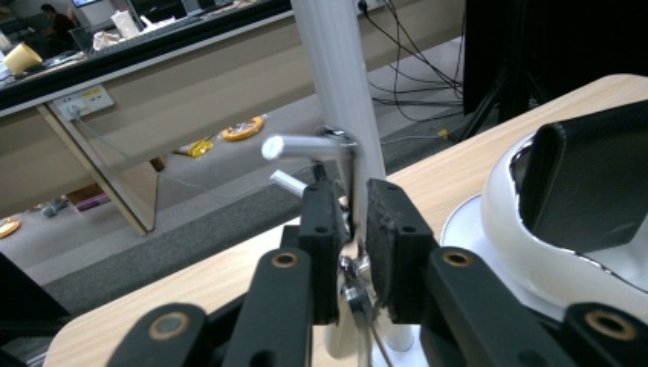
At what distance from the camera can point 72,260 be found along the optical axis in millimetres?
1577

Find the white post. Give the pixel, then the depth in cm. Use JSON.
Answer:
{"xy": [336, 84], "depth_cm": 12.3}

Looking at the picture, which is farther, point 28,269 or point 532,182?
point 28,269

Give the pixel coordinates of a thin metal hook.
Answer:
(304, 149)

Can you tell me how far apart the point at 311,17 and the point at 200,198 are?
1.760 metres

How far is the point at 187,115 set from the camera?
141.4 centimetres

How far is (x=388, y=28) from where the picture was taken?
1605 millimetres

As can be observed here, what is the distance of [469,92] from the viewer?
5.078 feet

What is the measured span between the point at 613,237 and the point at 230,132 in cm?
216.1

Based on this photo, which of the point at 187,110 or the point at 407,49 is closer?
the point at 187,110

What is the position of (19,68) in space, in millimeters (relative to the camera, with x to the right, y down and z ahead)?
(-1343, -509, 1452)

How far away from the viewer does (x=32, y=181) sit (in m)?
1.297

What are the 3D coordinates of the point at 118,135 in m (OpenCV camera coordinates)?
(-0.835, -0.196, 1.338)

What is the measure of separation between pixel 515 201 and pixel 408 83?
225.0 centimetres

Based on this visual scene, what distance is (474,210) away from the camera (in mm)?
332

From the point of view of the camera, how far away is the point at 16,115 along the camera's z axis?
3.816ft

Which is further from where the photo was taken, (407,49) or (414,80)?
(414,80)

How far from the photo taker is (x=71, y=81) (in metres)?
1.047

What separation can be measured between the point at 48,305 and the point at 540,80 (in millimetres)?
2062
